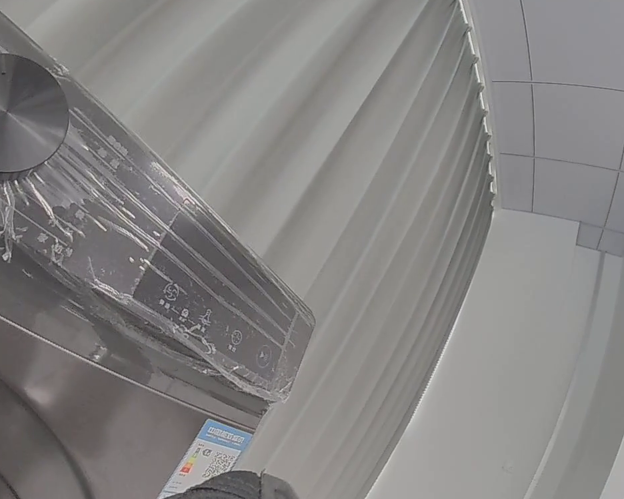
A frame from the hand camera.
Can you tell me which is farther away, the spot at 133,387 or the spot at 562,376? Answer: spot at 562,376
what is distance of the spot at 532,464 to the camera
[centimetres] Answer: 177
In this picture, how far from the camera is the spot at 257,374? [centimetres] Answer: 26
